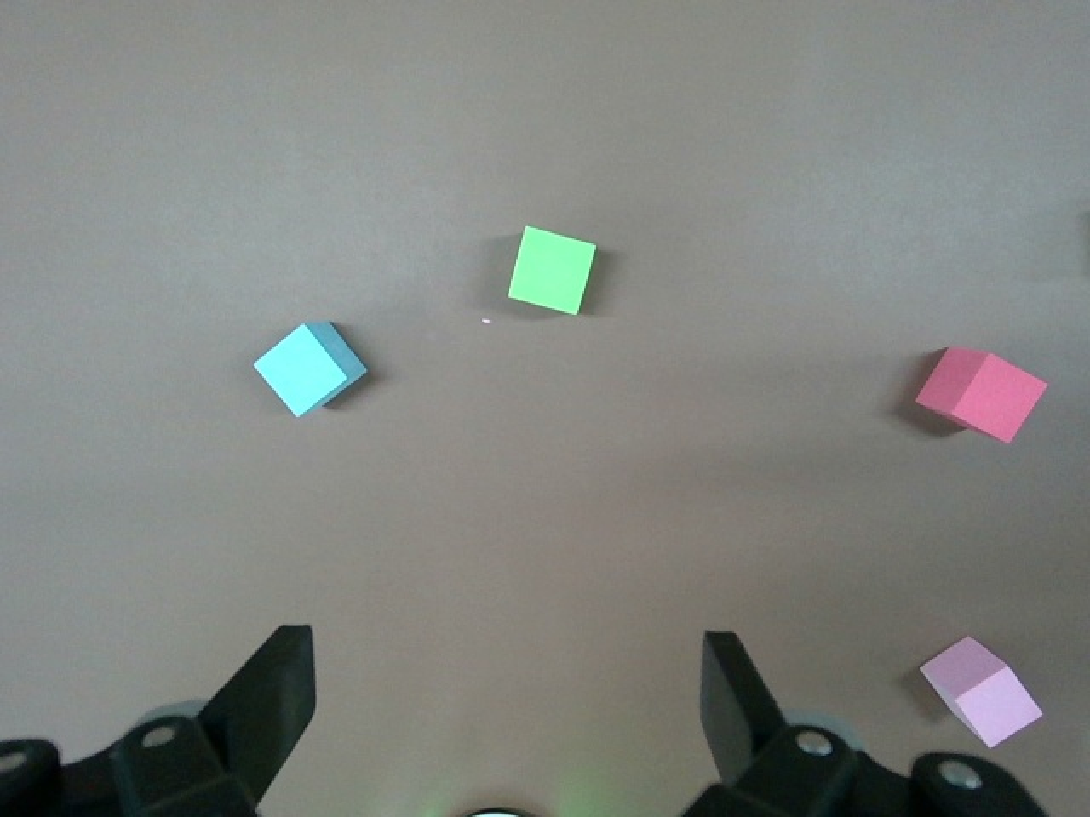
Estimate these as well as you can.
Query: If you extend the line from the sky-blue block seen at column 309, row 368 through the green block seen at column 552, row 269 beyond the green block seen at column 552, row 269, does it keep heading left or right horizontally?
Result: Right.
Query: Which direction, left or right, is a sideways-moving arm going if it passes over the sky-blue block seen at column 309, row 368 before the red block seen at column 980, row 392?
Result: Right.
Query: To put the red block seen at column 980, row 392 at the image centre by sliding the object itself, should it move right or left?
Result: Left.
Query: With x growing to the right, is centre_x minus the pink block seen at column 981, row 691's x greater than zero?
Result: No.
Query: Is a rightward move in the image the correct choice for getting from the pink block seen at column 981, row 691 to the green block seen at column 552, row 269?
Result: No.
